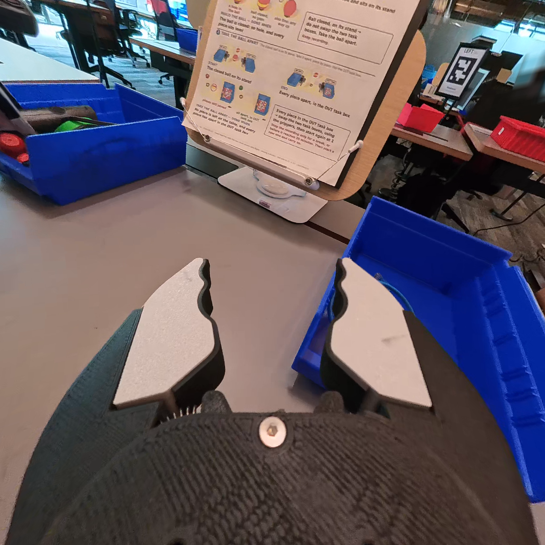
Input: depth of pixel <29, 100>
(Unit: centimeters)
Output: 40.4 centimeters.
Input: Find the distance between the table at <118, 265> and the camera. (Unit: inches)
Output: 11.9 inches.
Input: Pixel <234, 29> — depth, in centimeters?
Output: 35.3 centimeters.
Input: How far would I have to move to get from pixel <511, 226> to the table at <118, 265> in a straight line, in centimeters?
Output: 375.1 centimeters.
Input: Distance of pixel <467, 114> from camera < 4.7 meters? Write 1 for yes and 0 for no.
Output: 1
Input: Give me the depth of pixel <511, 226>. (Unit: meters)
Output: 2.597 meters.
